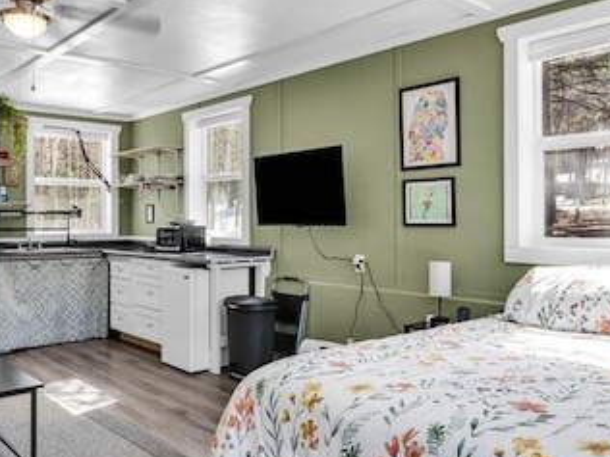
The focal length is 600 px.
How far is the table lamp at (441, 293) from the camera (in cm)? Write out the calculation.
Endpoints: (440, 260), (440, 320)
Real size ≈ 37.6 cm
Apparent size = 320 − 260 = 60 px
Distance from the camera = focal length × real size ÷ apparent size = 600 × 37.6 ÷ 60 = 376.0 cm
